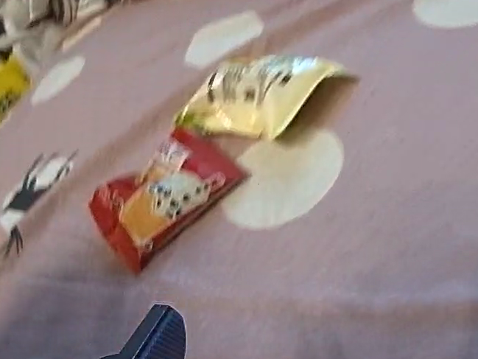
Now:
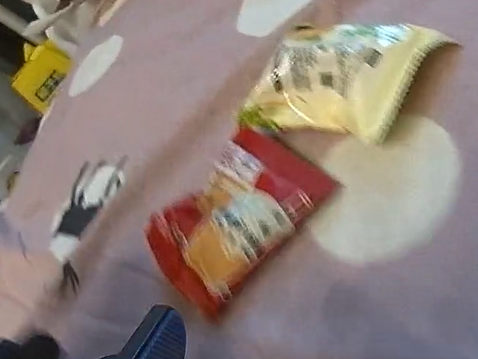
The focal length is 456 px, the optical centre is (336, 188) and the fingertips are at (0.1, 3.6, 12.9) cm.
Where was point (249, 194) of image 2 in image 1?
[177, 173]
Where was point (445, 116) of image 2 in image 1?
[338, 128]
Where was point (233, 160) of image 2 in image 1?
[169, 150]
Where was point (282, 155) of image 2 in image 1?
[207, 150]
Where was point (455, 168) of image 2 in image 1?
[341, 163]
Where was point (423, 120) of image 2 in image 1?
[320, 130]
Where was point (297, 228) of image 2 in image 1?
[211, 203]
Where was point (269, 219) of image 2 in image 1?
[190, 191]
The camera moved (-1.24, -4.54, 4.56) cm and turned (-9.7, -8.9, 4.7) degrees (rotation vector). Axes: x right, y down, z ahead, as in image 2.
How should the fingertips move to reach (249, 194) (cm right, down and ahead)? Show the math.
Same point in image 1: (177, 173)
Lens distortion: small
Corrected for the turn = (177, 173) rotated by (9.7, 8.9, -4.7) degrees = (247, 107)
Parallax in y = 107 − 194 = -87 px
Pixels from centre = 107 − 188 = -81 px
Depth = (focal length × move down − pixels from centre × move ahead) ÷ parallax = (456 × (-4.54) − (-81) × 4.56) ÷ (-87) = (-2070.24 − (-369.36)) ÷ (-87) = -1700.88 ÷ (-87) = 19.6 cm
Right of the camera = (x − centre x) × depth ÷ focal length = (249 − 336) × 19.6 ÷ 456 = -3.7 cm
Down from the camera = (y − centre y) × depth ÷ focal length = (194 − 188) × 19.6 ÷ 456 = 0.3 cm
From the fingertips = (right, down, depth) − fingertips = (-3.7, 0.3, 19.6) − (0.1, 3.6, 12.9) = (-3.8, -3.3, 6.7) cm
Is that point where the fingertips would close? no
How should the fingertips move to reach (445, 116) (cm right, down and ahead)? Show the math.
Same point in image 1: (338, 128)
Lens distortion: small
Corrected for the turn = (338, 128) rotated by (9.7, 8.9, -4.7) degrees = (402, 43)
Parallax in y = 43 − 116 = -73 px
Pixels from centre = 43 − 188 = -145 px
Depth = (focal length × move down − pixels from centre × move ahead) ÷ parallax = (456 × (-4.54) − (-145) × 4.56) ÷ (-73) = (-2070.24 − (-661.2)) ÷ (-73) = -1409.04 ÷ (-73) = 19.3 cm
Right of the camera = (x − centre x) × depth ÷ focal length = (445 − 336) × 19.3 ÷ 456 = 4.6 cm
Down from the camera = (y − centre y) × depth ÷ focal length = (116 − 188) × 19.3 ÷ 456 = -3.0 cm
From the fingertips = (right, down, depth) − fingertips = (4.6, -3.0, 19.3) − (0.1, 3.6, 12.9) = (4.5, -6.6, 6.4) cm
Is that point where the fingertips would close? no
